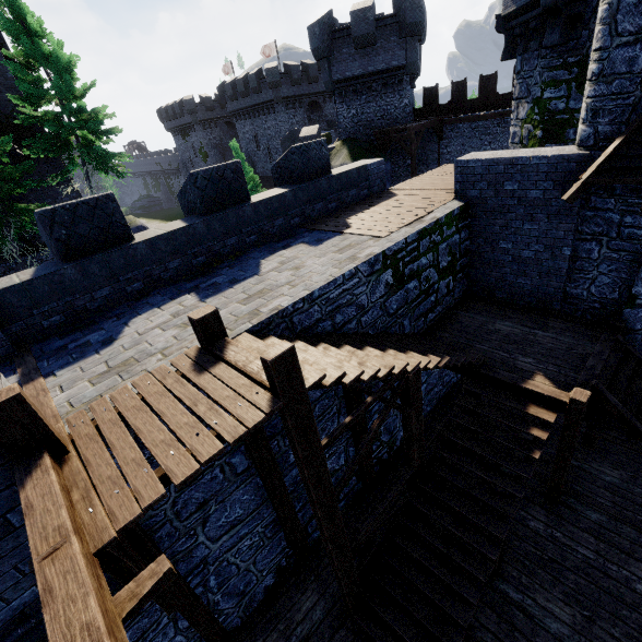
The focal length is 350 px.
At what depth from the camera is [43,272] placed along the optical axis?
6527 mm

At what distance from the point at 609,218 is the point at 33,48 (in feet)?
86.4

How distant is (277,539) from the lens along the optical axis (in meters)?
7.32

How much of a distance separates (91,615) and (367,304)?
617cm

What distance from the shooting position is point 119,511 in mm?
2878

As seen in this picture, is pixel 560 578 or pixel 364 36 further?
pixel 364 36

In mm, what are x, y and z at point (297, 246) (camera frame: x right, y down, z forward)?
(-557, -1841, 8655)

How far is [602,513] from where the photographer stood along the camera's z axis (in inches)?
298

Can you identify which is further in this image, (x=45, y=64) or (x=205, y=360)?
(x=45, y=64)

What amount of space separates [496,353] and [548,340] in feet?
4.35

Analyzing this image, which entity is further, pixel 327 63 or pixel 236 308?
pixel 327 63

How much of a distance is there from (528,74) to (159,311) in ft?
46.7

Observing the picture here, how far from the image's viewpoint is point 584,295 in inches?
334

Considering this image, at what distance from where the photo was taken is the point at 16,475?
3.12 meters

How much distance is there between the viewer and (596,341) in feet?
25.7

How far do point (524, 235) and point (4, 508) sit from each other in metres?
10.6

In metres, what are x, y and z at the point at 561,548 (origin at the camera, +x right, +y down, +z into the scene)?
(5.12, 4.83, 7.17)

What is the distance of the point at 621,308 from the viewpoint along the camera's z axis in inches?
317

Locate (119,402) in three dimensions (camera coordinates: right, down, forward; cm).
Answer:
(-235, 96, 417)

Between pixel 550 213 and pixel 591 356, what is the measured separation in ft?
11.2

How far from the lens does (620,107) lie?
21.6ft

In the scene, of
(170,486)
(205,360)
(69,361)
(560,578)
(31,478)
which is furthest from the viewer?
(560,578)

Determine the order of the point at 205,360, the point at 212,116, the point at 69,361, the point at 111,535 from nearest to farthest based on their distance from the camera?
the point at 111,535, the point at 205,360, the point at 69,361, the point at 212,116
